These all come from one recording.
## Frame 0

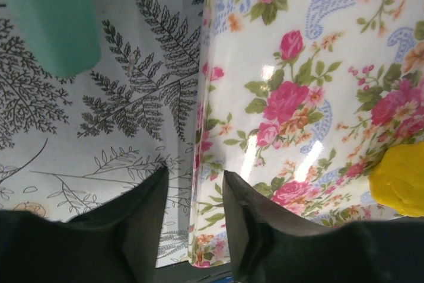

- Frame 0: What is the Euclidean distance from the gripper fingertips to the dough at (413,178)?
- about 0.152 meters
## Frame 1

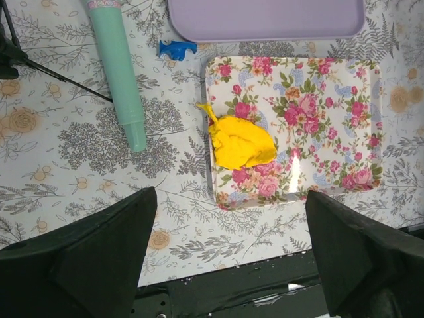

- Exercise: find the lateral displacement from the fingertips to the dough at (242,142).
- 0.013 meters right
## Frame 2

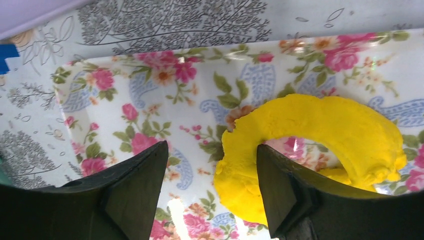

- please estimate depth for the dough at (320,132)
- about 0.132 meters
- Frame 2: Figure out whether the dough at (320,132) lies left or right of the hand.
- right
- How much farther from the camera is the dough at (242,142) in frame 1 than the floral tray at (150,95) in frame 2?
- 0.238 meters
